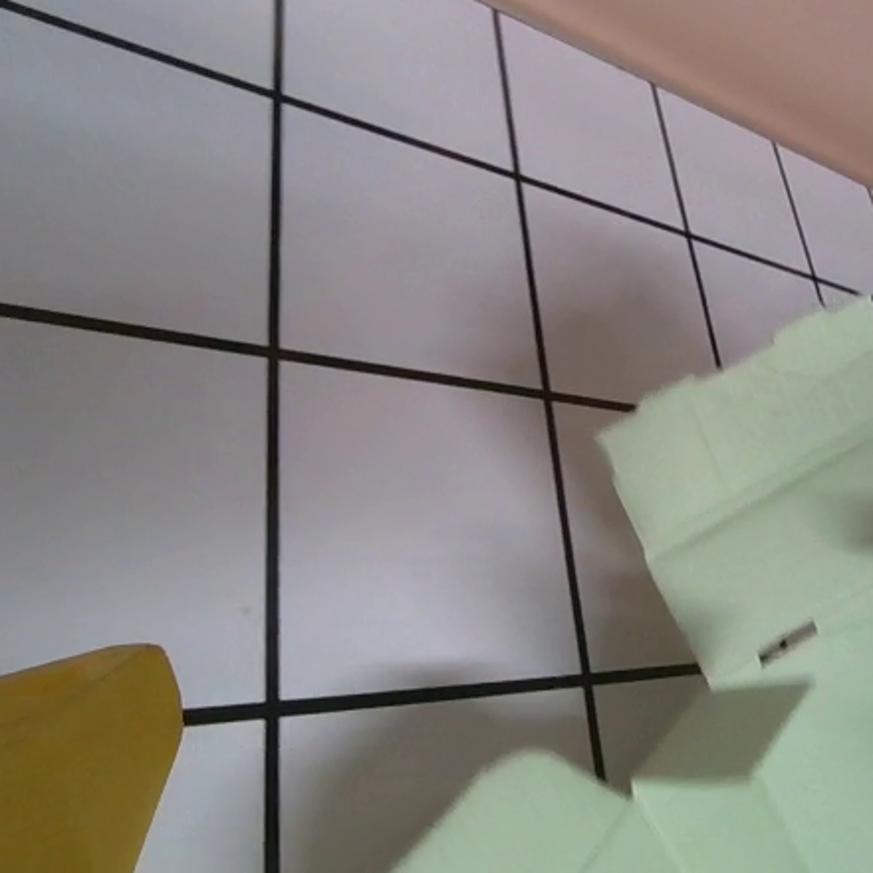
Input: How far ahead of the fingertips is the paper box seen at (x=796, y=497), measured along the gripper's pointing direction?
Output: Estimated 12.5 centimeters.
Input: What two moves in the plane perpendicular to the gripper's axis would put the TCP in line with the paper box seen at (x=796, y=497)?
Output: You'd move 6.9 centimeters right and 5.5 centimeters down.
